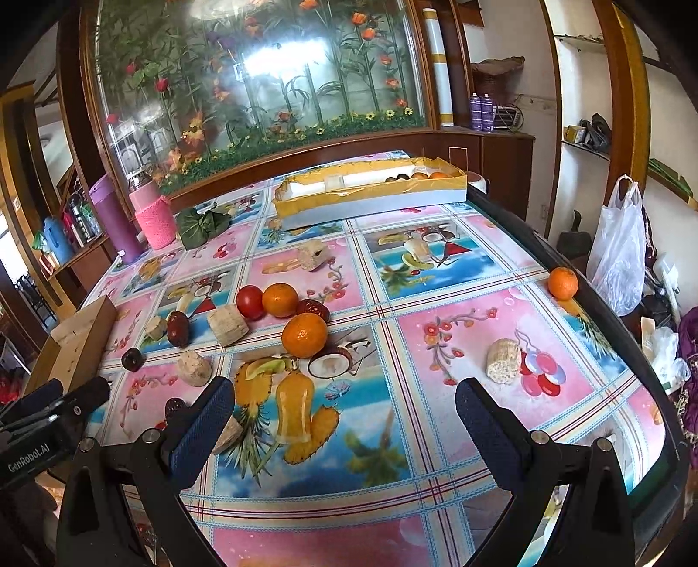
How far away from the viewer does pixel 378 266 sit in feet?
0.917

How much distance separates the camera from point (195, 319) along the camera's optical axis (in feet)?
0.883

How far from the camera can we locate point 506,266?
24.2cm

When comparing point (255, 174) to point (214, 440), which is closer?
point (214, 440)

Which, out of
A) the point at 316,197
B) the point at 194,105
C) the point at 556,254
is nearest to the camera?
the point at 556,254

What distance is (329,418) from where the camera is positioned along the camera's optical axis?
163 mm

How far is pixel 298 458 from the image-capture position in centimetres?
14.3

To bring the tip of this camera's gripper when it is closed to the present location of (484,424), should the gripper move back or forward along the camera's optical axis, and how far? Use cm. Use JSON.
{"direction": "back", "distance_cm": 5.1}

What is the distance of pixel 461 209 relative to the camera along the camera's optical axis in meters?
0.352

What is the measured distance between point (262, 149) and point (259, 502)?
1.451 m

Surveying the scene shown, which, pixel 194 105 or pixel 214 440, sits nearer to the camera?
pixel 214 440

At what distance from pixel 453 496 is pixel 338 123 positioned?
148.9 centimetres

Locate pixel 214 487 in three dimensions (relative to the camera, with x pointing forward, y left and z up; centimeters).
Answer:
(12.9, 8.6, -12.3)

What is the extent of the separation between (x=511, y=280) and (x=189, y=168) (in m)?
1.533

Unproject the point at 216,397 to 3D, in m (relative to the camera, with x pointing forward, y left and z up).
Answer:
(0.088, 0.049, -0.036)

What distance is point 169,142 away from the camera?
1.024 m

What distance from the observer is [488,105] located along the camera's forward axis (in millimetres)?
967

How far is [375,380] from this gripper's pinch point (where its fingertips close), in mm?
58

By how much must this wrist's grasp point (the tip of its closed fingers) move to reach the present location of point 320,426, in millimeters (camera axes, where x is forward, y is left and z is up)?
(30, 17, -45)

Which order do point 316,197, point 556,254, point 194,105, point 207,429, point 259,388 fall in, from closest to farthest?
point 207,429, point 259,388, point 556,254, point 316,197, point 194,105

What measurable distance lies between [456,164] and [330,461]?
4.981ft

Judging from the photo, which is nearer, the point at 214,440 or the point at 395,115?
the point at 214,440

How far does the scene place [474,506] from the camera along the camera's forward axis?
9.7 cm

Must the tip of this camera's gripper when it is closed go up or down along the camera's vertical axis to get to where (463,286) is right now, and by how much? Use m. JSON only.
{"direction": "up", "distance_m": 0.050}

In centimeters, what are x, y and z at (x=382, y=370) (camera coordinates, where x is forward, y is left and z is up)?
(18.6, -2.7, -4.9)

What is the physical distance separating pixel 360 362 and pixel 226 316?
4.77 inches

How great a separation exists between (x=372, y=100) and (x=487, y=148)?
0.663 m
